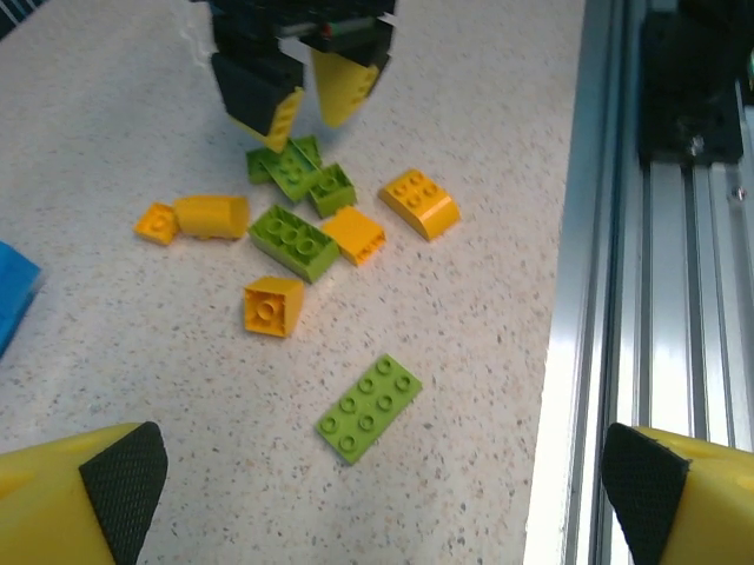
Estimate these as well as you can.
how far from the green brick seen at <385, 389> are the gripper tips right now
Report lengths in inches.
Around 7.5 in, I'd say.
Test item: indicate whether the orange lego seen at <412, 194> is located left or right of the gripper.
Right for the orange lego seen at <412, 194>.
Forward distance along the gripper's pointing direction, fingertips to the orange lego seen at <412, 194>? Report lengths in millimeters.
Close to 272 mm.
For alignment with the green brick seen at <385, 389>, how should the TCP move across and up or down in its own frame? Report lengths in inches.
Move the gripper 0.1 in to the right and 4.5 in down.
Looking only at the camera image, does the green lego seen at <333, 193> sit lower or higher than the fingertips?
The green lego seen at <333, 193> is higher in the camera image.
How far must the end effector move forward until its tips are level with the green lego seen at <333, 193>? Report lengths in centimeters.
27.8 cm in the pointing direction.
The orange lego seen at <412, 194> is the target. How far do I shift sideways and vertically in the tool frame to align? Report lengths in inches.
The sideways and vertical offset from the gripper's axis to the orange lego seen at <412, 194> is 0.8 in to the right and 1.0 in down.
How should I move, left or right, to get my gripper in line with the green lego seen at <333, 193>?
Left, I think.
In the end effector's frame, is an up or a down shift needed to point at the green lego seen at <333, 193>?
In the end effector's frame, the vertical direction toward the green lego seen at <333, 193> is down.
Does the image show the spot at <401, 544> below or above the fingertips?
The spot at <401, 544> appears below the fingertips in the image.
